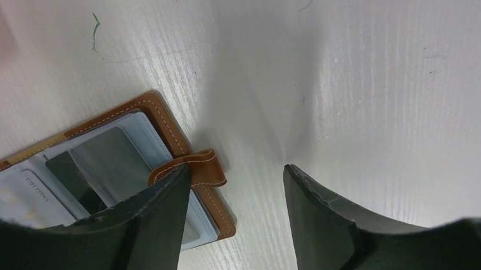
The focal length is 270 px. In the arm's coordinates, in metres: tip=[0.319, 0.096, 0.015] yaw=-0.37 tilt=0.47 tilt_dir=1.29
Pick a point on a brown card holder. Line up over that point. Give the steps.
Brown card holder: at (207, 172)
Where the gripper would land: (236, 162)
Error right in the image: about -0.015 m
Error up in the image: about -0.002 m
Image right, in the arm's axes = (cos(yaw), sin(yaw)) = (cos(-0.37), sin(-0.37)) = (0.932, -0.362)
Image up, in the arm's axes = (-sin(yaw), cos(yaw)) = (0.362, 0.932)
Move = error right * image right + error up * image up = -0.015 * (0.932, -0.362) + (-0.002) * (0.362, 0.932) = (-0.015, 0.004) m
Goal = tip + move = (0.319, 0.096) + (-0.015, 0.004) = (0.304, 0.100) m
Distance to move = sqrt((-0.015)^2 + 0.004^2) = 0.016 m
Lined up to begin with (within 0.02 m)? 0.016 < 0.02, so yes
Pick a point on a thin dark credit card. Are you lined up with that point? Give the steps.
Thin dark credit card: at (61, 166)
Where the gripper would land: (236, 162)
Error right in the image: about -0.097 m
Error up in the image: about 0.000 m
Image right, in the arm's axes = (cos(yaw), sin(yaw)) = (cos(-0.37), sin(-0.37)) = (0.932, -0.362)
Image up, in the arm's axes = (-sin(yaw), cos(yaw)) = (0.362, 0.932)
Move = error right * image right + error up * image up = -0.097 * (0.932, -0.362) + 0.000 * (0.362, 0.932) = (-0.090, 0.035) m
Goal = tip + move = (0.319, 0.096) + (-0.090, 0.035) = (0.229, 0.131) m
Distance to move = sqrt((-0.090)^2 + 0.035^2) = 0.097 m
Lined up (within 0.02 m)? 0.097 >= 0.02, so no
